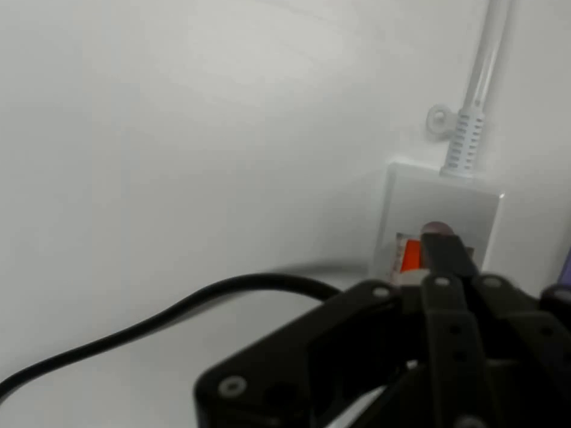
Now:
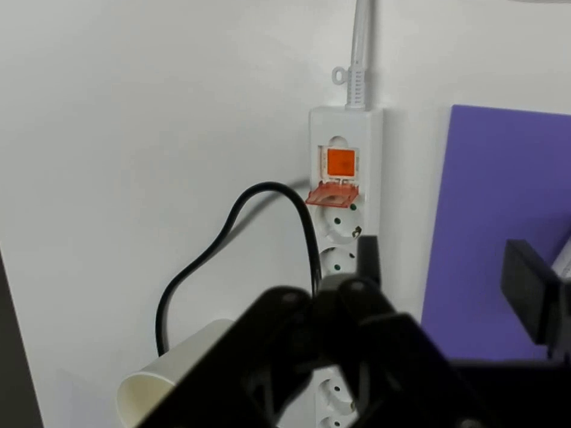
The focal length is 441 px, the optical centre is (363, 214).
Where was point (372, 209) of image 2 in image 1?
hidden
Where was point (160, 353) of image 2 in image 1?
out of view
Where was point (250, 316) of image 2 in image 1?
on the gripper
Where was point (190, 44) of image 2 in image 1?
out of view
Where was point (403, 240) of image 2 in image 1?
hidden
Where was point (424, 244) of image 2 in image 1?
hidden
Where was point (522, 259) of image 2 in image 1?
on the gripper
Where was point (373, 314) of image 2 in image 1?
on the gripper
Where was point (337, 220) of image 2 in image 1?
hidden
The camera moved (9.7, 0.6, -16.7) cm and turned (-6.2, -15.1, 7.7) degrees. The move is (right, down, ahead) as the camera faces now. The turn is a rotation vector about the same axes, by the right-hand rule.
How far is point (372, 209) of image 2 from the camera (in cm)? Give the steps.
Same point in image 1: hidden, so can't triangulate
Depth ≈ 35.4 cm
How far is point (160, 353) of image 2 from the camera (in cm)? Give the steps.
Same point in image 1: out of view, so can't triangulate
Depth ≈ 49.5 cm
